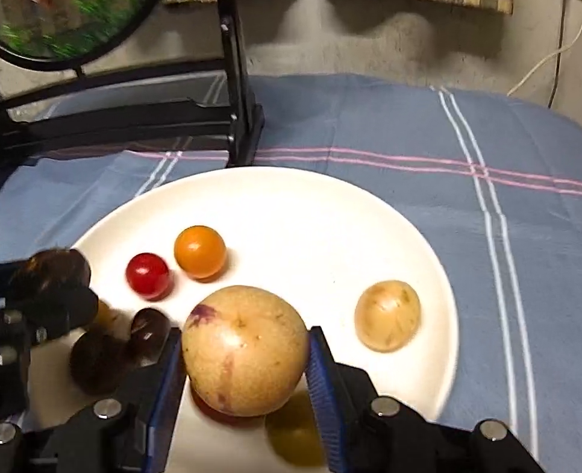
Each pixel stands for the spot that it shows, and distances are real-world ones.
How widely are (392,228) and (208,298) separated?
0.531ft

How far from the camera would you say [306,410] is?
5.73 inches

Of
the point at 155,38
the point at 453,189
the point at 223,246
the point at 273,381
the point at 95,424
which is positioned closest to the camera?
the point at 95,424

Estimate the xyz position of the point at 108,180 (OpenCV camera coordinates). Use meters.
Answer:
(-0.187, -0.059, 0.347)

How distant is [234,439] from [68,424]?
0.12 m

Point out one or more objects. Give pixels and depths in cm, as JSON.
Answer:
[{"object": "orange fruit", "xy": [199, 252], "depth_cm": 23.0}]

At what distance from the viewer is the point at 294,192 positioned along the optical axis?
280mm

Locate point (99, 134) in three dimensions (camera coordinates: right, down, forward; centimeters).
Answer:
(-21.1, -11.6, 36.4)

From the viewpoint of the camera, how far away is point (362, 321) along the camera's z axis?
19.3 cm

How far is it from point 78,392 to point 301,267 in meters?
0.17

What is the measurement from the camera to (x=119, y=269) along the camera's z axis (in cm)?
24.9

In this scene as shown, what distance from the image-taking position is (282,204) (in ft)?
0.92

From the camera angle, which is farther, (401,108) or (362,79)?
(362,79)

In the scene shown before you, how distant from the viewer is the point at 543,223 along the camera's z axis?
0.25 m

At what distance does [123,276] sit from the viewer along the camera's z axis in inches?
9.70

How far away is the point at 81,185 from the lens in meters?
0.34

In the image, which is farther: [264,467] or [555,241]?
[555,241]

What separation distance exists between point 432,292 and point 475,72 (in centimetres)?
86.9
